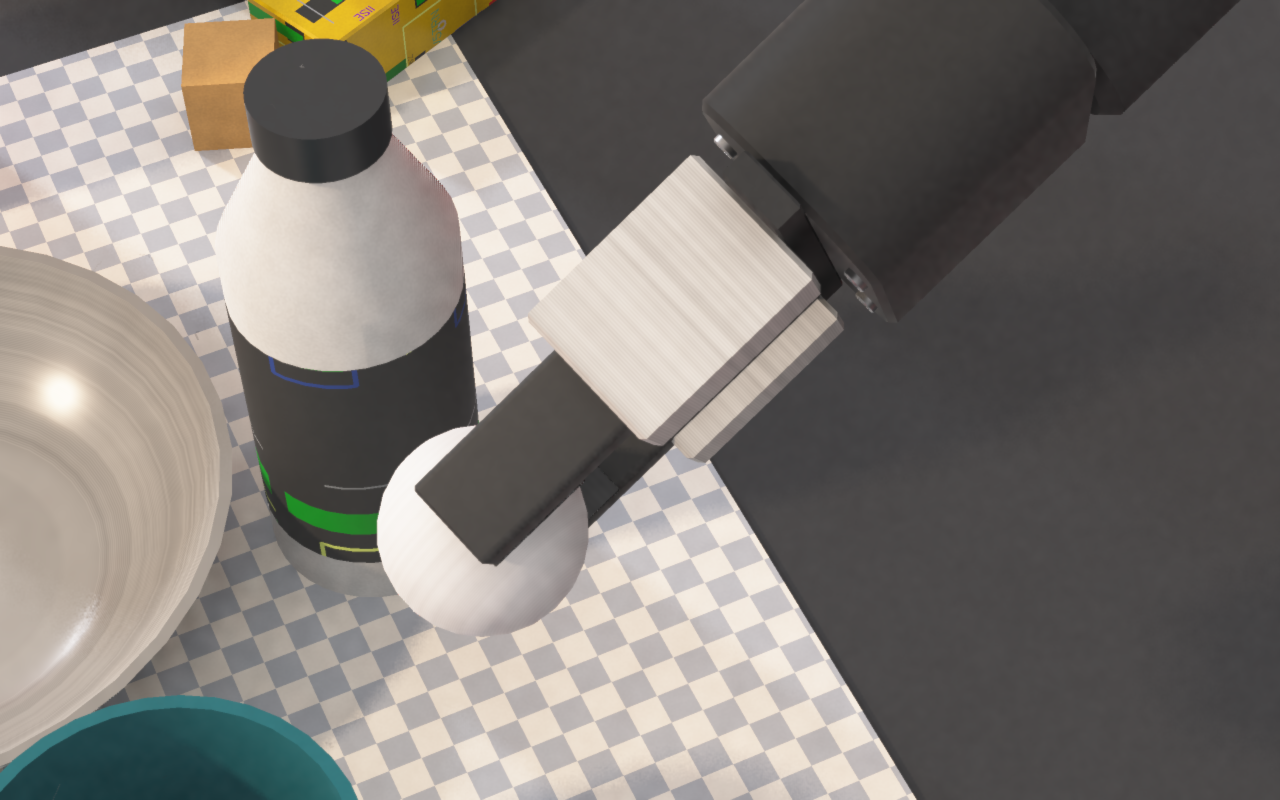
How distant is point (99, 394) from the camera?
642 mm

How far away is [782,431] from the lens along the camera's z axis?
656 mm

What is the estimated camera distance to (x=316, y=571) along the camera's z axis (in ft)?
2.033

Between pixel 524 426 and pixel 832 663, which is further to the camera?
pixel 832 663

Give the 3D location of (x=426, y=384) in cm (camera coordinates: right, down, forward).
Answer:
(-4.8, -0.4, 56.8)

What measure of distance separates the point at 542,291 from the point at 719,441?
0.193m

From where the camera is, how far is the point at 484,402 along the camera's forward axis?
660mm

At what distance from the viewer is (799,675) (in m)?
0.607

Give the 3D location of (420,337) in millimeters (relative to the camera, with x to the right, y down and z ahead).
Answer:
(-49, -14, 555)

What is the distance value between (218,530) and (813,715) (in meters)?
0.148

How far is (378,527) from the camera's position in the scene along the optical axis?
46.9 centimetres

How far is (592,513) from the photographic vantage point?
49.0 cm

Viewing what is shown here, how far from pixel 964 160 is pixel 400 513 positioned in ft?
0.400

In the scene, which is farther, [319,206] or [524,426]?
[319,206]

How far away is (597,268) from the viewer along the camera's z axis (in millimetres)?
431

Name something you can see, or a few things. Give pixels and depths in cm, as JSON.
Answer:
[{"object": "block", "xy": [222, 78], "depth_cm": 70.1}]

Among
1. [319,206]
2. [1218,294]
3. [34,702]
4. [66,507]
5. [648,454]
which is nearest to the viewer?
[648,454]
